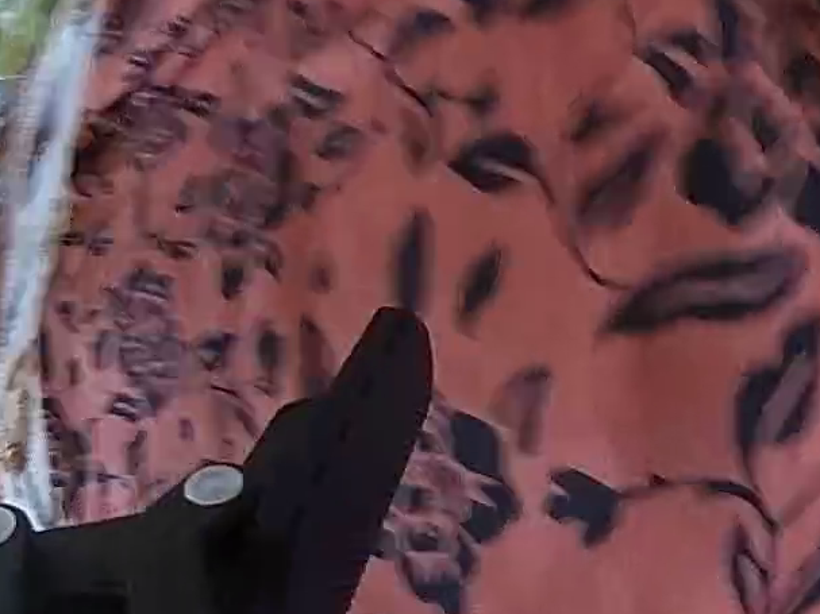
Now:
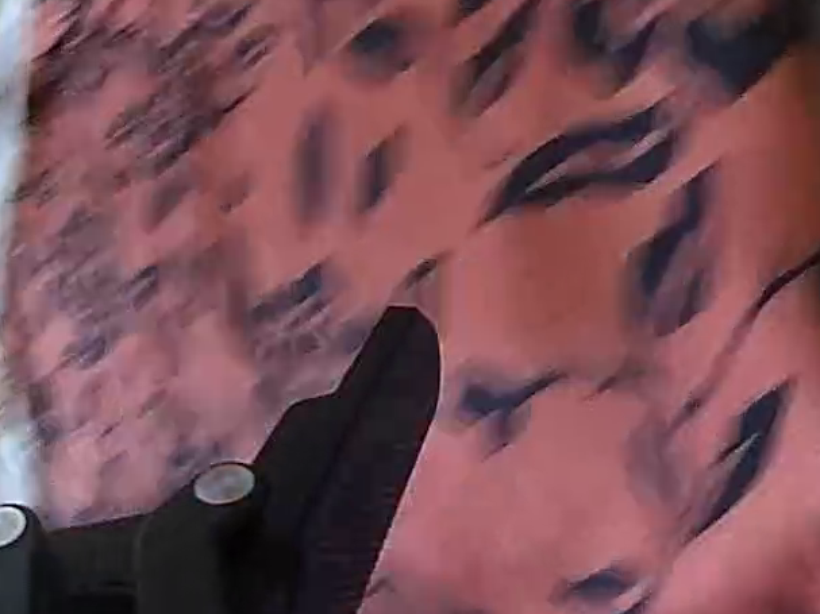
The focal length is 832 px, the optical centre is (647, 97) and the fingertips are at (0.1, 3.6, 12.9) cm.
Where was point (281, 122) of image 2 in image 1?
[374, 218]
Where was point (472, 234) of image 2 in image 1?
[580, 352]
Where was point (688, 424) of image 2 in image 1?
[779, 534]
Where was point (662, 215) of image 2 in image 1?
[768, 349]
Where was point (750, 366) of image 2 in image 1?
out of view
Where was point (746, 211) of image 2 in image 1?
out of view
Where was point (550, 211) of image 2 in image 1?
[657, 337]
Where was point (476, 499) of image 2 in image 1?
[557, 589]
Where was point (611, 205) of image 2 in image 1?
[718, 337]
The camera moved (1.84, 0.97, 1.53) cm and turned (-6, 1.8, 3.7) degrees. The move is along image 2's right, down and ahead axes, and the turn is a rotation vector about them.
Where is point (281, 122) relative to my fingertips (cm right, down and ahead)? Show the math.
Same point in image 1: (374, 218)
Lens distortion: too large to triangulate
Depth ≈ 22.9 cm
Right of the camera ≈ -10.8 cm
Down from the camera ≈ 0.7 cm
From the fingertips = (right, down, depth) − fingertips = (-10.8, 0.7, 22.9) − (0.1, 3.6, 12.9) = (-10.9, -2.9, 10.0) cm
Would the fingertips close on that exact spot? no
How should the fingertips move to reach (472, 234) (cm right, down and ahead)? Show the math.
Same point in image 1: (580, 352)
Lens distortion: small
Without the rotation = (580, 352) rotated by (6, -1.8, -3.7) degrees = (569, 264)
Parallax in x = 569 − 472 = 97 px
Pixels from centre = 569 − 647 = -78 px
Depth = (focal length × move right − pixels from centre × move ahead) / parallax = (832 × 1.84 − (-78) × 1.53) / 97 = (1530.88 − (-119.34)) / 97 = 1650.22 / 97 = 17.0 cm
Right of the camera ≈ -3.7 cm
Down from the camera ≈ 2.9 cm
From the fingertips = (right, down, depth) − fingertips = (-3.7, 2.9, 17.0) − (0.1, 3.6, 12.9) = (-3.8, -0.7, 4.1) cm
Would the fingertips close on that exact spot? no
